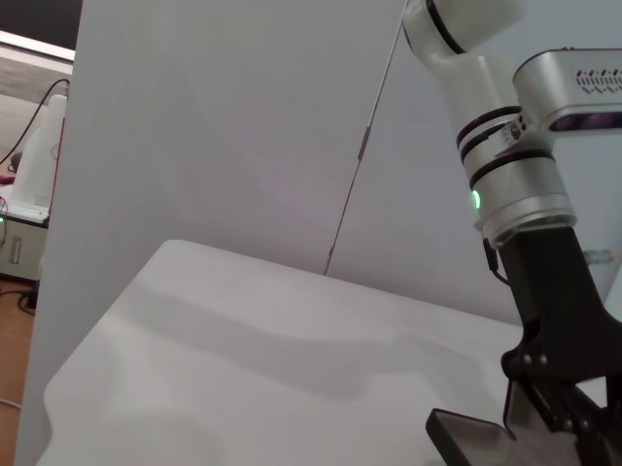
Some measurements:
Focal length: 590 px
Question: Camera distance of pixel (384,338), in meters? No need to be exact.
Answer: 0.64 m

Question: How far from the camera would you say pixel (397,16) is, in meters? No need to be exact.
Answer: 0.68 m

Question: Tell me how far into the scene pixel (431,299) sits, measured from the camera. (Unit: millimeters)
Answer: 794 mm

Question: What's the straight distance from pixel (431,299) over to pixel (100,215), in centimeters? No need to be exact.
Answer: 45 cm

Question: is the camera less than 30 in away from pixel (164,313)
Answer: yes

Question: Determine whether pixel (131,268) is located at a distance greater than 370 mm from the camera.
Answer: yes

